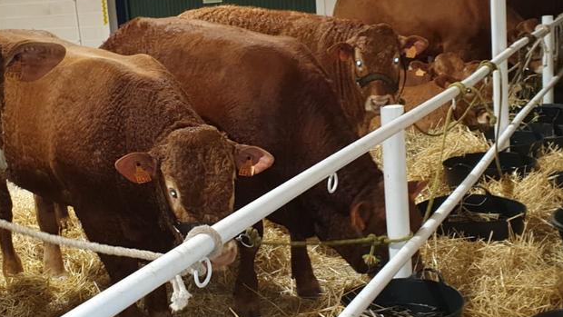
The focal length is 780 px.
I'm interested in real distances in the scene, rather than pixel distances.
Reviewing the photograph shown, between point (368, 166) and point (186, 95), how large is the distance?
909 mm

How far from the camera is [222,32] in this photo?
4166 mm

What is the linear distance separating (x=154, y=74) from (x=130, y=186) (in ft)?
1.65

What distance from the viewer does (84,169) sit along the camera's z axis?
3.28m

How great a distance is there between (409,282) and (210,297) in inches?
46.3

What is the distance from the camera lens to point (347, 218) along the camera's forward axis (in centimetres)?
349

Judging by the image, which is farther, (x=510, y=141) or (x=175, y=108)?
(x=510, y=141)

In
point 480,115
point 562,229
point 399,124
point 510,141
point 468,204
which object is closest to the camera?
point 399,124

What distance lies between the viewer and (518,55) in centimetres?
744

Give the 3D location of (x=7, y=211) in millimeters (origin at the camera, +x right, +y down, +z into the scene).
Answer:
(-1137, 218, 3225)

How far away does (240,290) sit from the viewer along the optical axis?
3581mm

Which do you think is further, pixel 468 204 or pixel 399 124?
pixel 468 204

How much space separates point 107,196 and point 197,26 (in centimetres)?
132

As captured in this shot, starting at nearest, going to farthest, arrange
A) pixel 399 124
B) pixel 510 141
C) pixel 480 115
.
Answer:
pixel 399 124
pixel 510 141
pixel 480 115

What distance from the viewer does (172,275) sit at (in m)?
1.38

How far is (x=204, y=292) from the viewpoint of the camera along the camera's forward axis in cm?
382

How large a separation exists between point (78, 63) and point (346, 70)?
226 centimetres

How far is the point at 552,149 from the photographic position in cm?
572

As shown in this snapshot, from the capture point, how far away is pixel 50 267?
422cm

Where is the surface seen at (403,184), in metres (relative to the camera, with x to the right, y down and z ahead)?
(0.43, 0.09, 2.80)

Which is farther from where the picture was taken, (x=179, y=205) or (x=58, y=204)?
(x=58, y=204)

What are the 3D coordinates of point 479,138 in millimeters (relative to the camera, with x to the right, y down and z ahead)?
(1573, -162, 6263)

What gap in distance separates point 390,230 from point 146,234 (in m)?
1.12
